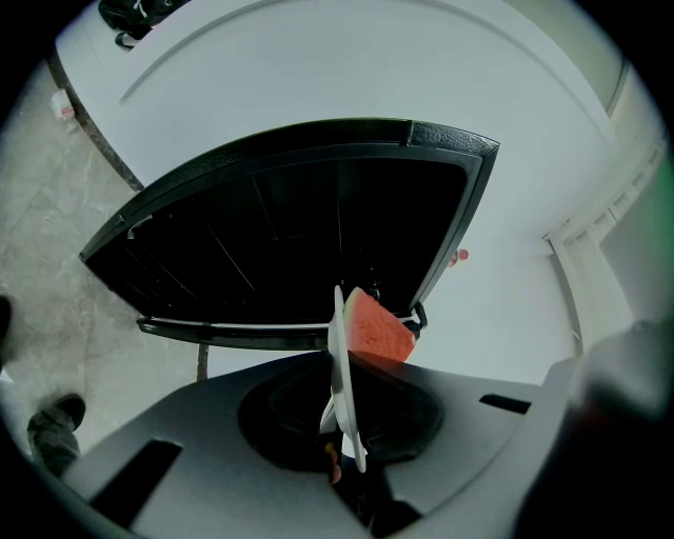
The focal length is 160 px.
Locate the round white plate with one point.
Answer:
(338,358)

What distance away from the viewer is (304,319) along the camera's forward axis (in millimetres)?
373

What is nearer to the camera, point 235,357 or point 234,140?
point 234,140

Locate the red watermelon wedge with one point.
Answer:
(378,328)

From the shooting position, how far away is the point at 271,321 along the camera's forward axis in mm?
376

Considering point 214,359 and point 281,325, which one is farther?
point 214,359

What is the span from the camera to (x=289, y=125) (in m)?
0.10

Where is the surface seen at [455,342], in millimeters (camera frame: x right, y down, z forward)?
(522, 317, 574)

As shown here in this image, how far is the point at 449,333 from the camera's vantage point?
23.00 inches

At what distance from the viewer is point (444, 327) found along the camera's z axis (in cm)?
59.1

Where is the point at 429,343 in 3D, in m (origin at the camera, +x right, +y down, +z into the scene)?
(0.392, 0.310, 0.590)

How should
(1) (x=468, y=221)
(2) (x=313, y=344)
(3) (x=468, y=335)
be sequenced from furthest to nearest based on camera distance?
1. (3) (x=468, y=335)
2. (2) (x=313, y=344)
3. (1) (x=468, y=221)

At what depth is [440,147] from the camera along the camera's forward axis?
0.11m

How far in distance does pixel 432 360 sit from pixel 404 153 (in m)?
0.76

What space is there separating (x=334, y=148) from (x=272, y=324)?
0.39m

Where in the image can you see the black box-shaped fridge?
(275, 232)

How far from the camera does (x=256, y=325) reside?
14.98 inches

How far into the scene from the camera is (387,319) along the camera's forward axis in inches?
5.39

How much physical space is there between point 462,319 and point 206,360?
137.1 cm

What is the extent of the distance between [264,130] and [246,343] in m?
0.44
